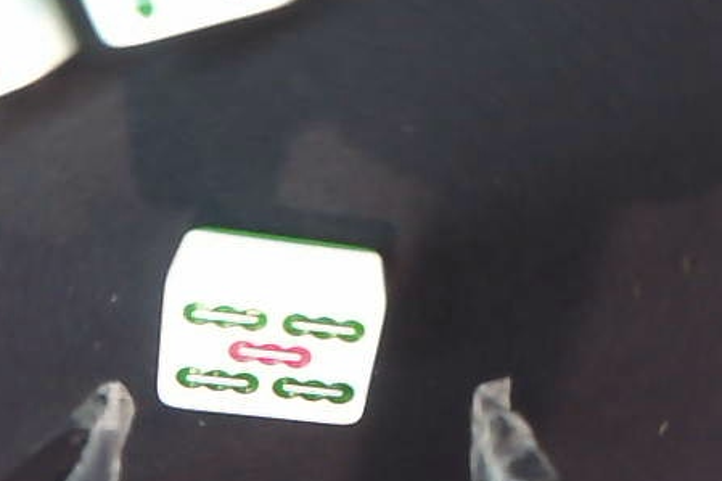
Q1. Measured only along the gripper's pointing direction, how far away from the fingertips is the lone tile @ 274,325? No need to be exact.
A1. 2 inches

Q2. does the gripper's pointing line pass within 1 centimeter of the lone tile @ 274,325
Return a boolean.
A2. false

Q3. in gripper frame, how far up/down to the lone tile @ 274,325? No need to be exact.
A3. 1 inch down

